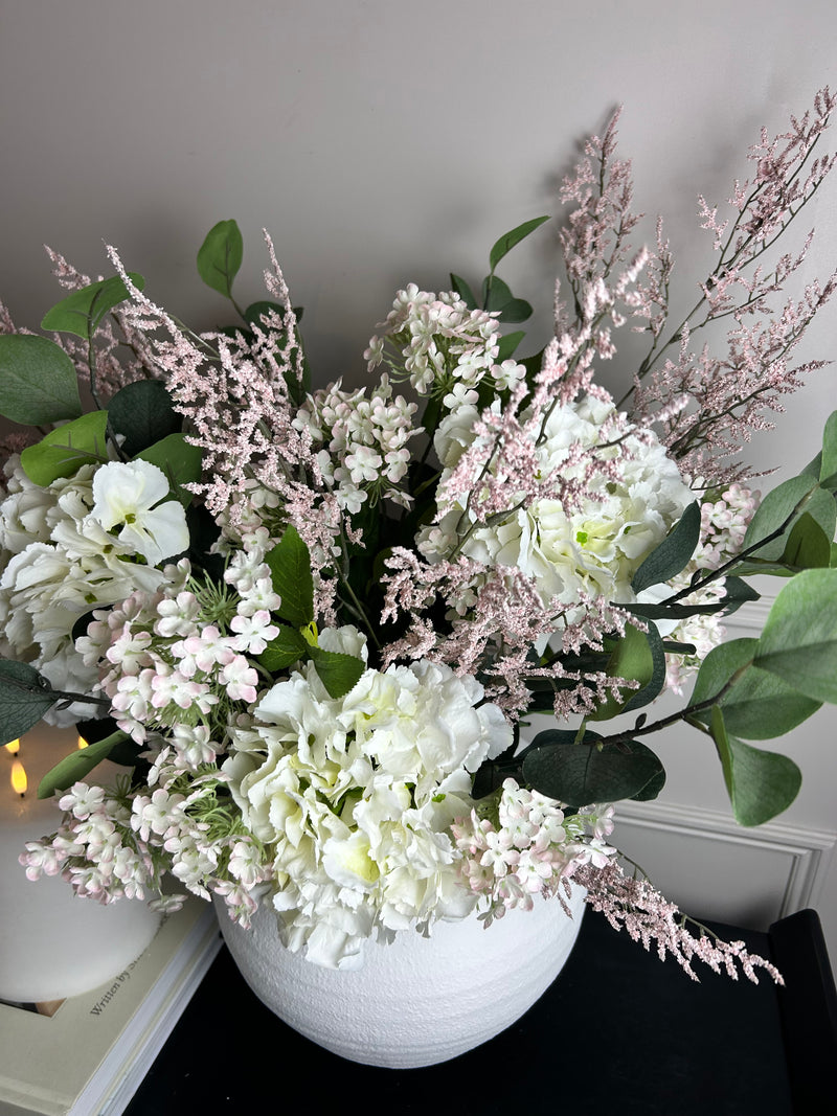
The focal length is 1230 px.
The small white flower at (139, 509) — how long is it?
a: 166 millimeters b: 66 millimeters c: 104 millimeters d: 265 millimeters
b: 66 millimeters

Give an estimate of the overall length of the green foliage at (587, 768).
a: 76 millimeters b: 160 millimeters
a: 76 millimeters

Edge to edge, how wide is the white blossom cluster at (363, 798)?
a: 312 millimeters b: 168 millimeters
b: 168 millimeters

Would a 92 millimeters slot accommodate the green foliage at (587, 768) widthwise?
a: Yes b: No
a: Yes

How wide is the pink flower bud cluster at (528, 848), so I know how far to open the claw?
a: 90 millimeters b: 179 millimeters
a: 90 millimeters

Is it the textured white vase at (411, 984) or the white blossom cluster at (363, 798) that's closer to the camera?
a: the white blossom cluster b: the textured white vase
a: the white blossom cluster

